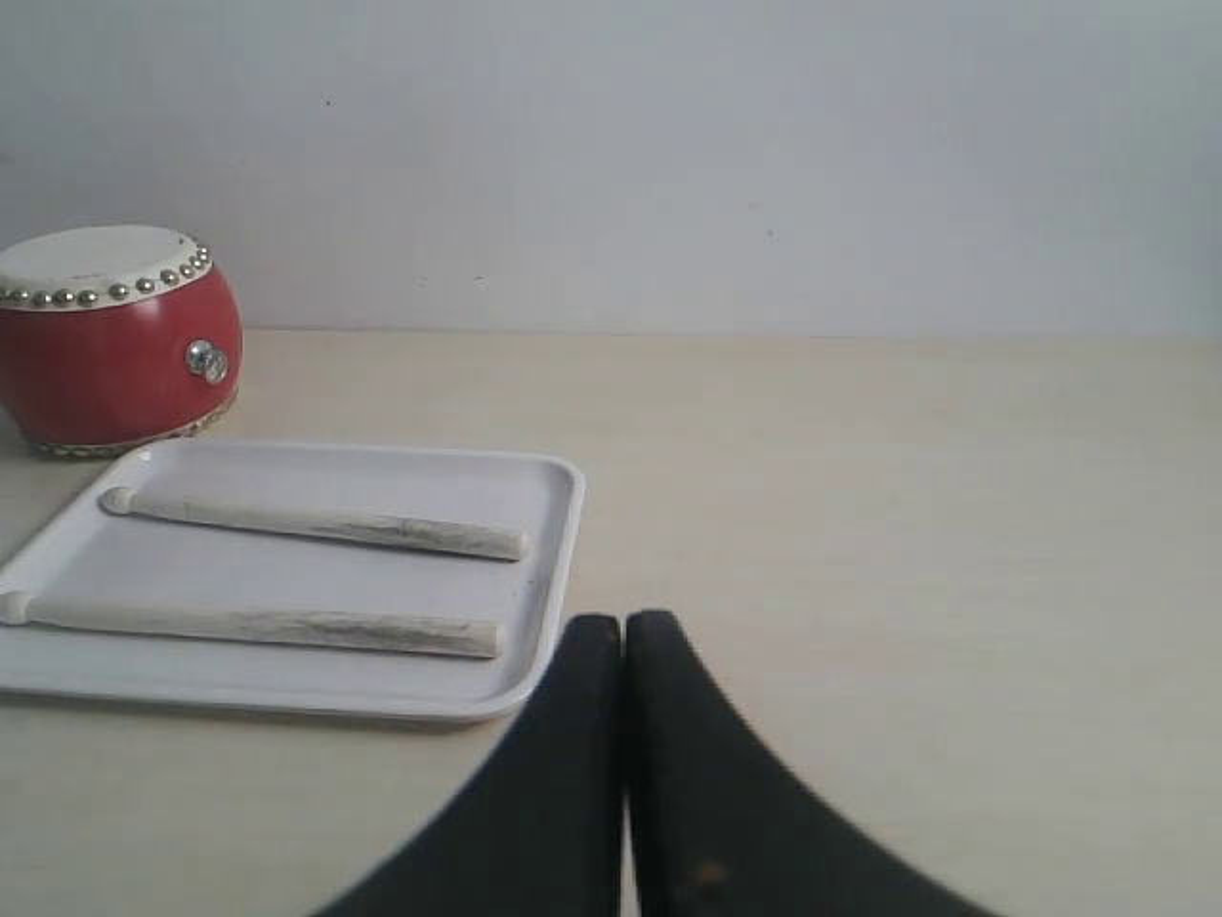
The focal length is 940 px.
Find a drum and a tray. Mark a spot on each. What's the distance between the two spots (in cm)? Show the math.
Drum: pixel (121, 325), depth ≈ 50.3 cm
Tray: pixel (90, 554), depth ≈ 45.9 cm
Gap across the image ≈ 11.6 cm
Depth gap = 50.3 - 45.9 = 4.4 cm
Straight-line distance = √(gap across the image² + depth gap²) = √(11.6² + 4.4²) = 12.4 cm
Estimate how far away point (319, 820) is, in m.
0.331
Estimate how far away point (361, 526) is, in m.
0.472
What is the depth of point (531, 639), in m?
0.408
